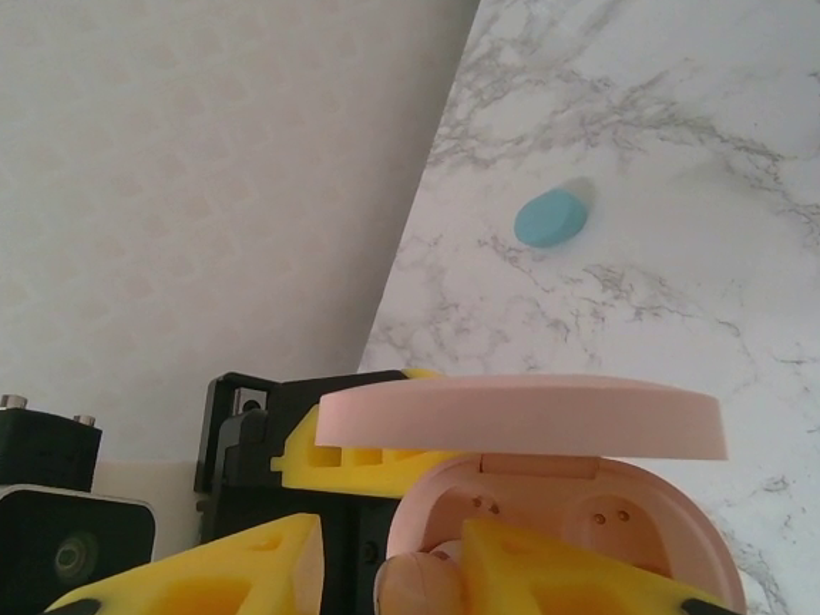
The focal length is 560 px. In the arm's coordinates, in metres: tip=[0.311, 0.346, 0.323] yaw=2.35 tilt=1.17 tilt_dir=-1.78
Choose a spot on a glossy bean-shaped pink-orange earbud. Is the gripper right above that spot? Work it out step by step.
Glossy bean-shaped pink-orange earbud: pixel (420, 601)
Spot straight below the gripper: (450, 536)
Offset right in the picture ≈ 0.009 m (measured in the arm's xy plane; from this camera angle, the point appears left of the landing spot)
Offset up in the picture ≈ -0.011 m
Picture right, in the arm's axes = (cos(yaw), sin(yaw)) = (cos(2.35), sin(2.35)) = (-0.703, 0.711)
Picture up, in the arm's axes = (-sin(yaw), cos(yaw)) = (-0.711, -0.703)
Move = offset right · picture right + offset up · picture up = 0.009 · (-0.703, 0.711) + (-0.011) · (-0.711, -0.703) = (0.001, 0.014) m
Target = tip + move = (0.311, 0.346) + (0.001, 0.014) = (0.312, 0.360) m
Length of the move = √(0.001² + 0.014²) = 0.014 m
Lined up (within 0.02 m)? 0.014 < 0.02, so yes
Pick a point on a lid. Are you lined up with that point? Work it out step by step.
Lid: pixel (483, 414)
Spot straight below the gripper: (450, 536)
Offset right in the picture ≈ 0.035 m
Offset up in the picture ≈ 0.010 m
Picture right, in the arm's axes = (cos(yaw), sin(yaw)) = (cos(2.35), sin(2.35)) = (-0.703, 0.711)
Picture up, in the arm's axes = (-sin(yaw), cos(yaw)) = (-0.711, -0.703)
Move = offset right · picture right + offset up · picture up = 0.035 · (-0.703, 0.711) + 0.010 · (-0.711, -0.703) = (-0.032, 0.018) m
Target = tip + move = (0.311, 0.346) + (-0.032, 0.018) = (0.279, 0.364) m
Length of the move = √((-0.032)² + 0.018²) = 0.037 m
Lined up (within 0.02 m)? 0.037 ≥ 0.02, so no
